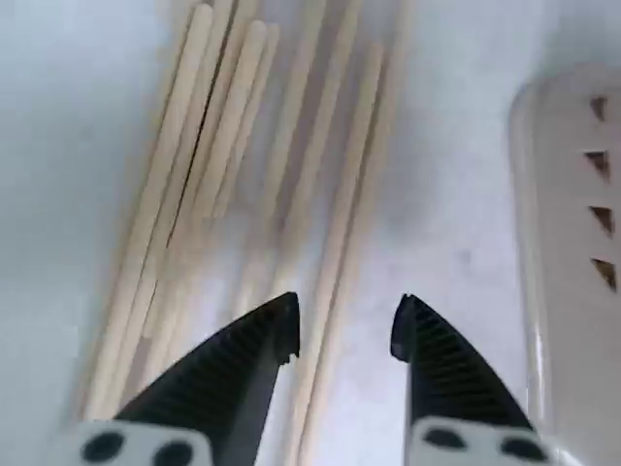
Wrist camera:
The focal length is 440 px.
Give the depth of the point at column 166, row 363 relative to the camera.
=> 14.1 cm
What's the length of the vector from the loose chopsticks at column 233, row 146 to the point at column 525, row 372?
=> 13.2 cm
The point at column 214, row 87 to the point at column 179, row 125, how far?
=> 1.5 cm
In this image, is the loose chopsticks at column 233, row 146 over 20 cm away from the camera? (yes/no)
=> no
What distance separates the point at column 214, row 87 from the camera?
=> 12.8 cm
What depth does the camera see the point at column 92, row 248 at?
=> 12.9 cm
